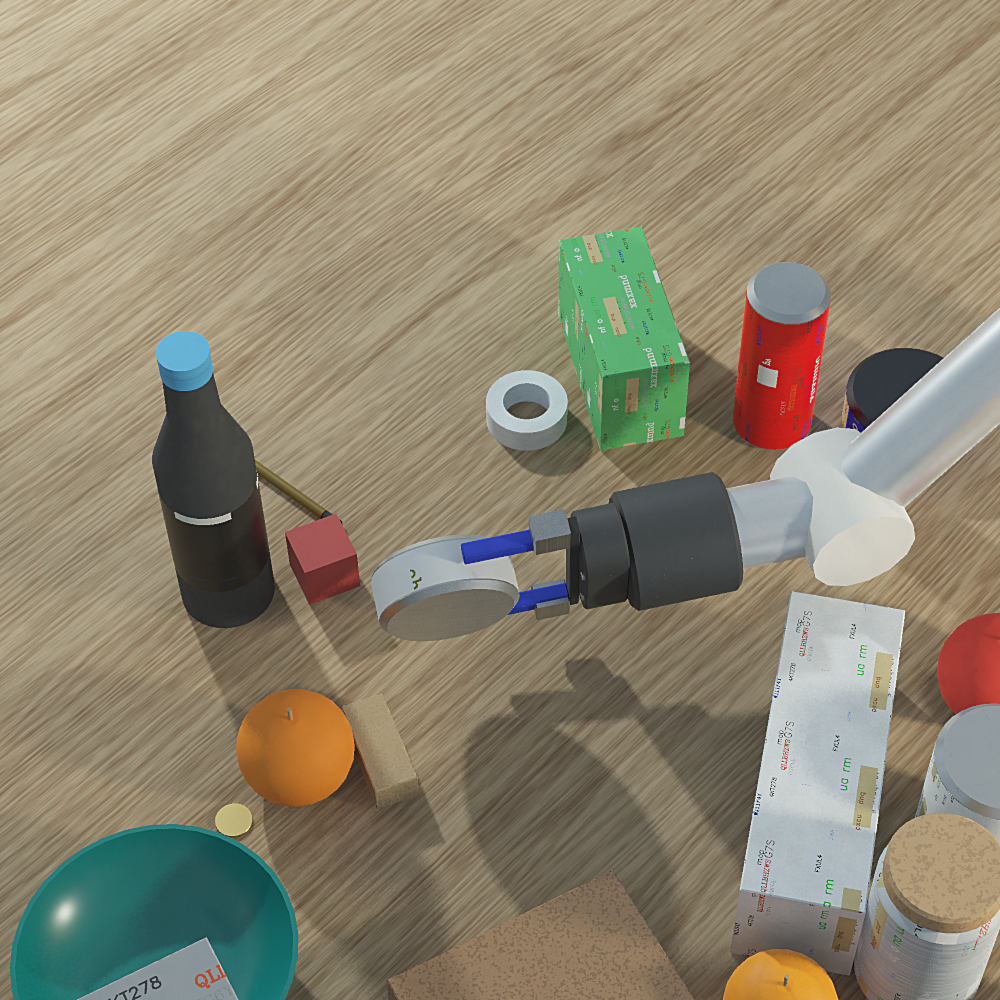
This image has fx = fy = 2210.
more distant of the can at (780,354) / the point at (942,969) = The can at (780,354)
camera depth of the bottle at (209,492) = 1.29 m
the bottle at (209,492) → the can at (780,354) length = 0.38 m
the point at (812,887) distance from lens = 1.20 m
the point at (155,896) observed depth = 1.28 m
